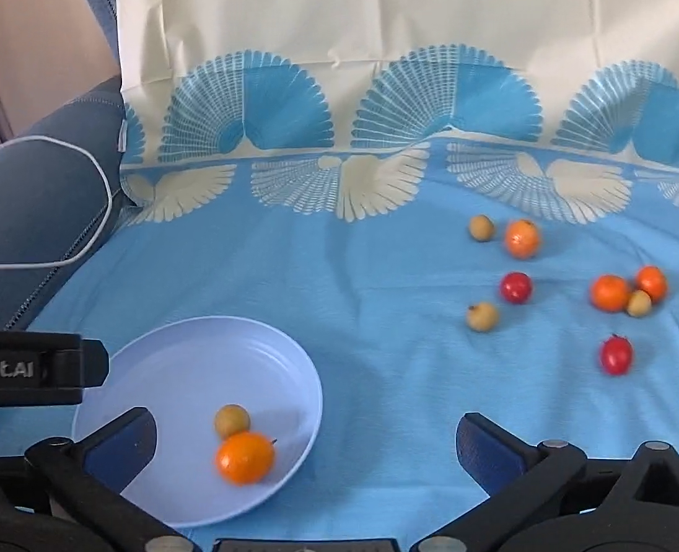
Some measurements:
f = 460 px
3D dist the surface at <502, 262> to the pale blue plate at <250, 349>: 26.2 centimetres
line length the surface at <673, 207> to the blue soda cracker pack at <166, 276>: No blue soda cracker pack in this image
